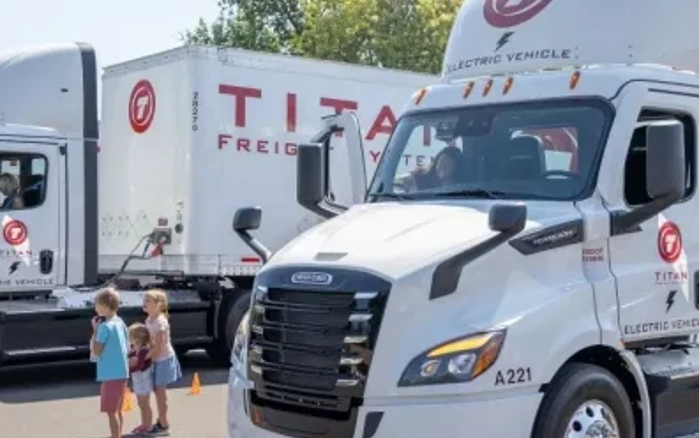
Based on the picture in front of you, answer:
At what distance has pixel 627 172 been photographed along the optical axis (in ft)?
22.9

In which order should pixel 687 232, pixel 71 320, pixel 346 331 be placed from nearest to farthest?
pixel 346 331
pixel 687 232
pixel 71 320

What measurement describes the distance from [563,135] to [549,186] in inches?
14.8

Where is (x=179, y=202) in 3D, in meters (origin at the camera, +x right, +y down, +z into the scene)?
(-2.05, -0.20, 13.49)

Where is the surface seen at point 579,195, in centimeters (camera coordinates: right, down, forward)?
(142, -15, 678)

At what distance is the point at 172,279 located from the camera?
13910 mm

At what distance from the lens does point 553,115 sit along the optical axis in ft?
23.3

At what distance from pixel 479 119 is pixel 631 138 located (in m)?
1.02

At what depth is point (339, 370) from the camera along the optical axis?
621cm

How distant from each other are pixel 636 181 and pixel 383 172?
172 centimetres

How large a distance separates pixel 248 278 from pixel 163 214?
1360mm

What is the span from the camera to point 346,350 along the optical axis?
6.19 meters

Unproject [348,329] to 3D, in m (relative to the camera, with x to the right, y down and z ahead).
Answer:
(0.00, 0.62, 6.19)

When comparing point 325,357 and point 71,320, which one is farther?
point 71,320

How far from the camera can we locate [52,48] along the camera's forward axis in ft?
43.3

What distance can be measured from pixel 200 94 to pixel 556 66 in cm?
657

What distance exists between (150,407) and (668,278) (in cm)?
518

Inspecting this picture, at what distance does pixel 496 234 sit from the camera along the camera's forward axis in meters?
6.27

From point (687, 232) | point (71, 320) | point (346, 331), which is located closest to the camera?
point (346, 331)

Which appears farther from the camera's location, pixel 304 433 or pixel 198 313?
pixel 198 313

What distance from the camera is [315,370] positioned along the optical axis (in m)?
6.34

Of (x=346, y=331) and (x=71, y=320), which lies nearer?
(x=346, y=331)

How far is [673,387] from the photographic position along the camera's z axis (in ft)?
23.1
